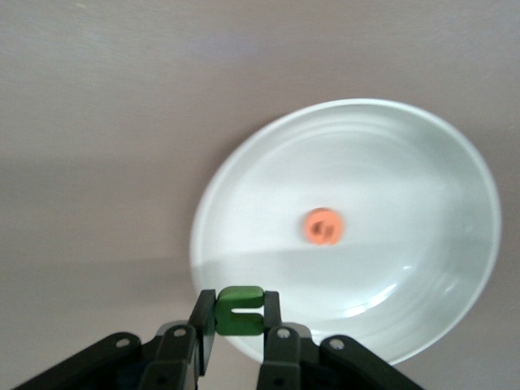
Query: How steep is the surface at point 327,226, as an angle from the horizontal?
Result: 2 degrees.
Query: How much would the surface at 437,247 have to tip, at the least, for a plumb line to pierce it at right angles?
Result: 18 degrees.
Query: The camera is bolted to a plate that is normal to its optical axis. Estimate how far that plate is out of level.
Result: 17 degrees.
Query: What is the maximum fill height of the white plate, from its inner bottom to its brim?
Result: 1.9 centimeters.
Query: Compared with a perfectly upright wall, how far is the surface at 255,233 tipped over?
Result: 84 degrees.
